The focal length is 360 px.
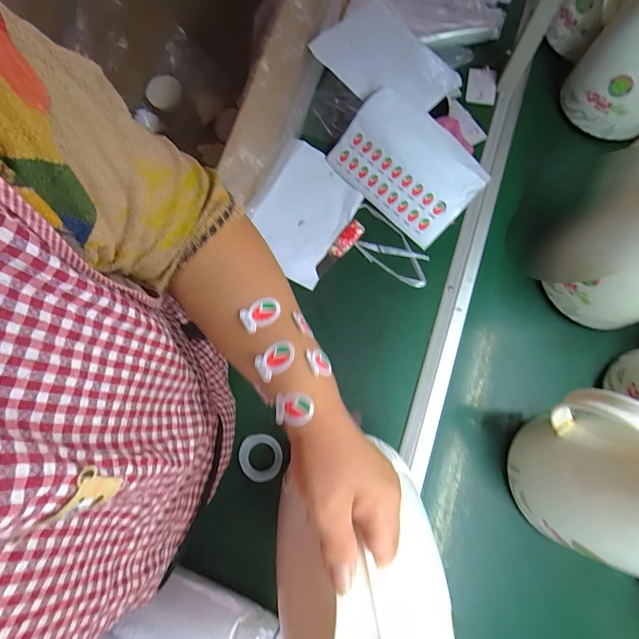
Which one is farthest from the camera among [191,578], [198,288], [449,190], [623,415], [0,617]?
[449,190]

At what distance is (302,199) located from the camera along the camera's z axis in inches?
23.64

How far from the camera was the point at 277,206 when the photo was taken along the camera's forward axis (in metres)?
0.59

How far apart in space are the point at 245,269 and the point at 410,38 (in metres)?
0.66

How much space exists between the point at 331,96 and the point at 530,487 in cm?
69.9

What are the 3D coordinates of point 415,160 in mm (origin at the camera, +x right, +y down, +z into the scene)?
(153, -253, 569)

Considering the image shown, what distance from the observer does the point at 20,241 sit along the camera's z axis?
0.16 m

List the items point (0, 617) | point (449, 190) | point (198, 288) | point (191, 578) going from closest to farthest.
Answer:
1. point (0, 617)
2. point (198, 288)
3. point (191, 578)
4. point (449, 190)

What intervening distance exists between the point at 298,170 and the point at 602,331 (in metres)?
0.54

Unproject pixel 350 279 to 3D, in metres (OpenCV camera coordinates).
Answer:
(0.049, -0.063, 0.567)

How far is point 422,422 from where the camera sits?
0.50 m

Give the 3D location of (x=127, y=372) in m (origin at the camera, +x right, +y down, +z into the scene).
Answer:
(-0.122, 0.034, 0.229)

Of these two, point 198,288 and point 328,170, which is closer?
point 198,288

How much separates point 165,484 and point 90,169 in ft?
0.71

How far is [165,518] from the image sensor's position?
0.31 meters

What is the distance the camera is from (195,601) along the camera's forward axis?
421 mm

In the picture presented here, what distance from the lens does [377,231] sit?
0.60m

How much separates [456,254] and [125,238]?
476 mm

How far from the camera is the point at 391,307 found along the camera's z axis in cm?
55.1

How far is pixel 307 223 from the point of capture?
1.936 ft

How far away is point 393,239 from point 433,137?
6.96 inches

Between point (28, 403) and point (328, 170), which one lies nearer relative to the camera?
point (28, 403)
